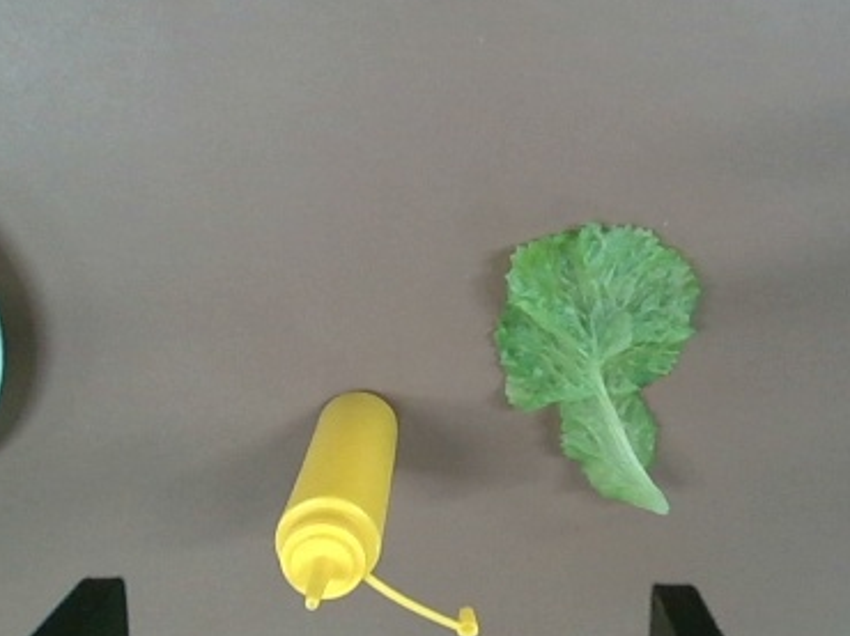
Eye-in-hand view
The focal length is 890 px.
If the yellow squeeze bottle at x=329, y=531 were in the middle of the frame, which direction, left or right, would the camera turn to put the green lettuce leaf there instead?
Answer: right
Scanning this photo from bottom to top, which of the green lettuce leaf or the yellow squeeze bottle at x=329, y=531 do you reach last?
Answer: the green lettuce leaf
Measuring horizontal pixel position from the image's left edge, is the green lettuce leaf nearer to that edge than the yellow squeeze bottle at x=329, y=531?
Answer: no
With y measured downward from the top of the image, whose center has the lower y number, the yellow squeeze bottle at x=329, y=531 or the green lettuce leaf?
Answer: the green lettuce leaf
